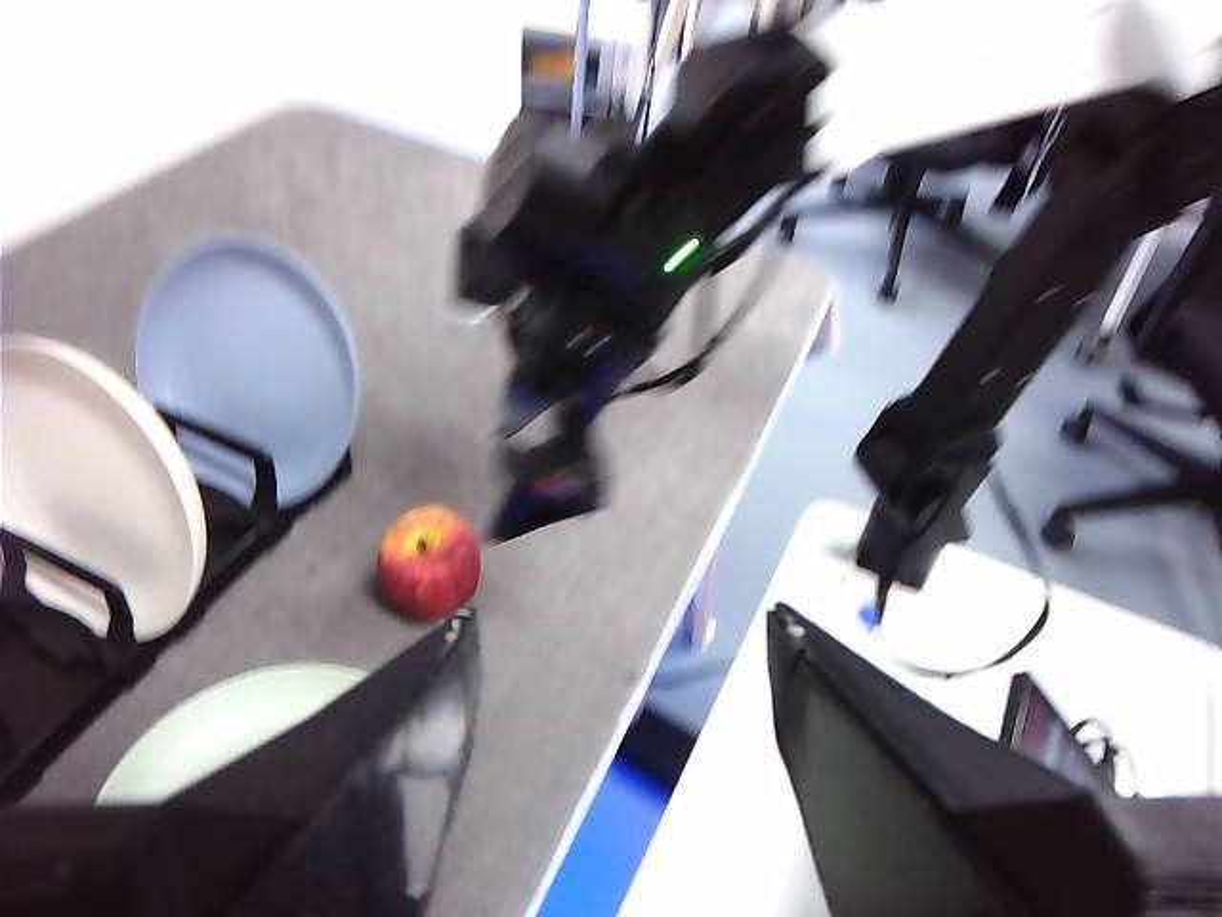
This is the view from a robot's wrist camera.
**Planning a pinch grasp on the blue plate: how wide is it?
Options: 18 inches | 12 inches | 27 inches | 8 inches**
8 inches

**Planning a pinch grasp on the apple: how wide is it?
Options: 1 inch | 2 inches | 3 inches**
3 inches

